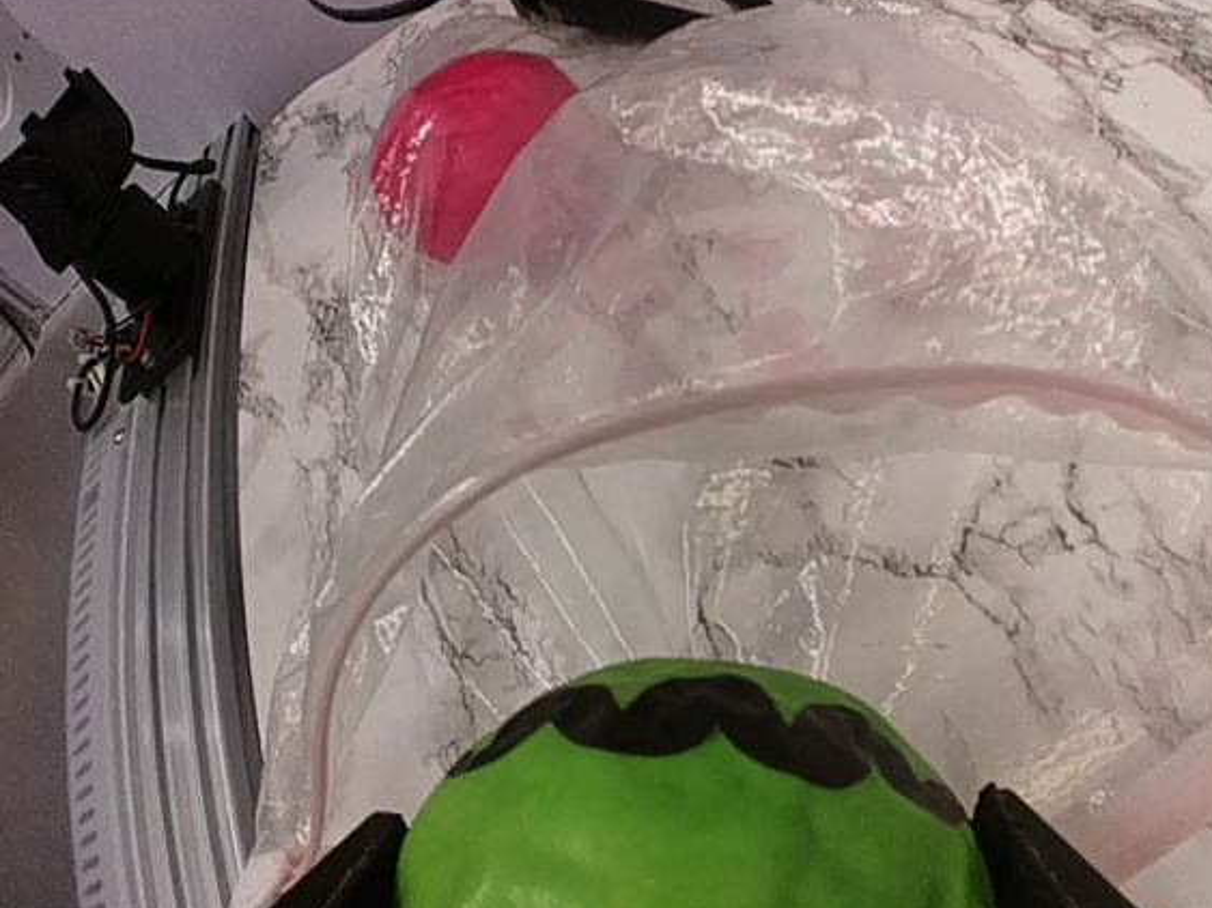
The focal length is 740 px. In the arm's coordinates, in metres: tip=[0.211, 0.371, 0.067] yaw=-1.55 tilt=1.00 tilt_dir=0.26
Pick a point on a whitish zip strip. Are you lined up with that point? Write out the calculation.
Whitish zip strip: pixel (862, 379)
Spot straight below the gripper: (679, 856)
Gap right in the image ≈ 0.031 m
Gap up in the image ≈ 0.111 m
Image right, in the arm's axes = (cos(yaw), sin(yaw)) = (cos(-1.55), sin(-1.55)) = (0.021, -1.000)
Image up, in the arm's axes = (-sin(yaw), cos(yaw)) = (1.000, 0.021)
Move = gap right × image right + gap up × image up = 0.031 × (0.021, -1.000) + 0.111 × (1.000, 0.021) = (0.112, -0.029) m
Goal = tip + move = (0.211, 0.371) + (0.112, -0.029) = (0.323, 0.342) m
Length of the move = √(0.112² + (-0.029)²) = 0.116 m
Lined up (within 0.02 m)? 0.116 ≥ 0.02, so no
